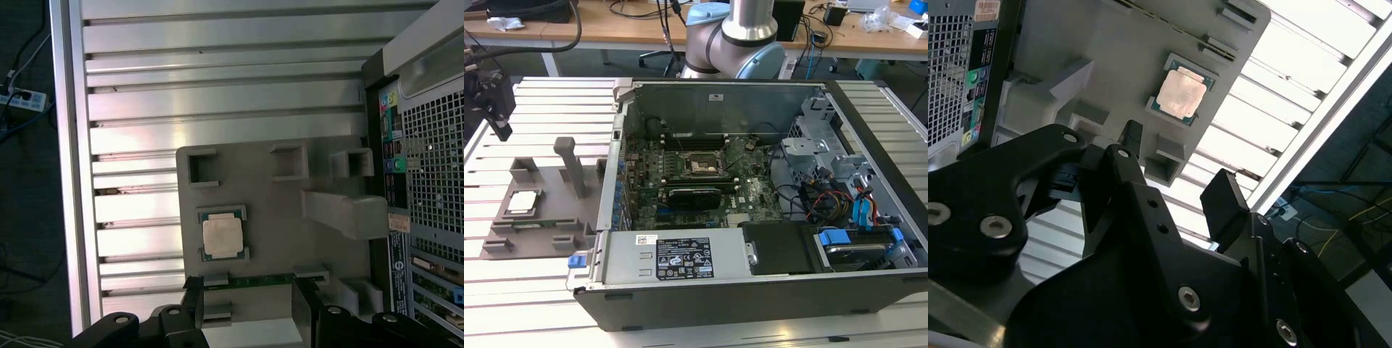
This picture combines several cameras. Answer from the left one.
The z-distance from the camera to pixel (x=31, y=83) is 111.6 cm.
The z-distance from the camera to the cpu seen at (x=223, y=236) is 31.5 cm.
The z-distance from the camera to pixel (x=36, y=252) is 112.5 cm.
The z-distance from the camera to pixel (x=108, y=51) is 33.2 cm.
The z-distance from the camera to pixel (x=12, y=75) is 110.5 cm.
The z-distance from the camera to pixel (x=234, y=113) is 33.7 cm.
